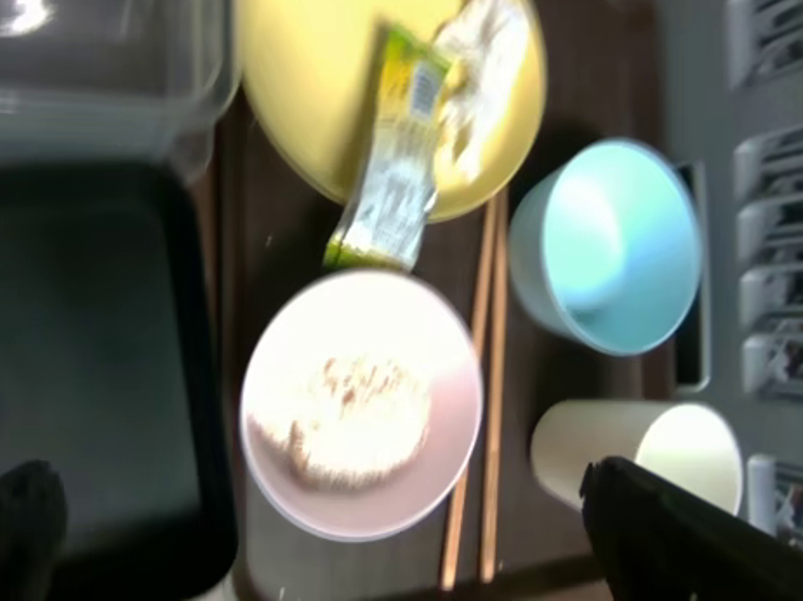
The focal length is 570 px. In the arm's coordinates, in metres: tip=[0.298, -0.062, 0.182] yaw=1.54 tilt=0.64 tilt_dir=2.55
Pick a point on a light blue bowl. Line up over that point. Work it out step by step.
Light blue bowl: pixel (603, 230)
Going straight down, the gripper lands at: (171, 386)
Offset right in the image ≈ 0.265 m
Offset up in the image ≈ 0.093 m
Image right, in the arm's axes = (cos(yaw), sin(yaw)) = (cos(1.54), sin(1.54)) = (0.031, 1.000)
Image up, in the arm's axes = (-sin(yaw), cos(yaw)) = (-1.000, 0.031)
Move = offset right × image right + offset up × image up = 0.265 × (0.031, 1.000) + 0.093 × (-1.000, 0.031) = (-0.085, 0.268) m
New position = tip + move = (0.298, -0.062) + (-0.085, 0.268) = (0.213, 0.206) m
Length of the move = √((-0.085)² + 0.268²) = 0.281 m
Lined up to begin with (within 0.02 m)? 0.281 ≥ 0.02, so no
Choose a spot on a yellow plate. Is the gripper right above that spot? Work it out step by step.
Yellow plate: pixel (310, 16)
Going straight down, the gripper lands at: (171, 386)
Offset right in the image ≈ 0.065 m
Offset up in the image ≈ 0.194 m
Image right, in the arm's axes = (cos(yaw), sin(yaw)) = (cos(1.54), sin(1.54)) = (0.031, 1.000)
Image up, in the arm's axes = (-sin(yaw), cos(yaw)) = (-1.000, 0.031)
Move = offset right × image right + offset up × image up = 0.065 × (0.031, 1.000) + 0.194 × (-1.000, 0.031) = (-0.192, 0.071) m
New position = tip + move = (0.298, -0.062) + (-0.192, 0.071) = (0.106, 0.009) m
Length of the move = √((-0.192)² + 0.071²) = 0.205 m
Lined up (within 0.02 m)? 0.205 ≥ 0.02, so no
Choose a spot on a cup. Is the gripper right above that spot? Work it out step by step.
Cup: pixel (673, 436)
Going straight down, the gripper lands at: (171, 386)
Offset right in the image ≈ 0.241 m
Offset up in the image ≈ -0.026 m
Image right, in the arm's axes = (cos(yaw), sin(yaw)) = (cos(1.54), sin(1.54)) = (0.031, 1.000)
Image up, in the arm's axes = (-sin(yaw), cos(yaw)) = (-1.000, 0.031)
Move = offset right × image right + offset up × image up = 0.241 × (0.031, 1.000) + (-0.026) × (-1.000, 0.031) = (0.033, 0.240) m
New position = tip + move = (0.298, -0.062) + (0.033, 0.240) = (0.331, 0.178) m
Length of the move = √(0.033² + 0.240²) = 0.242 m
Lined up (within 0.02 m)? 0.242 ≥ 0.02, so no
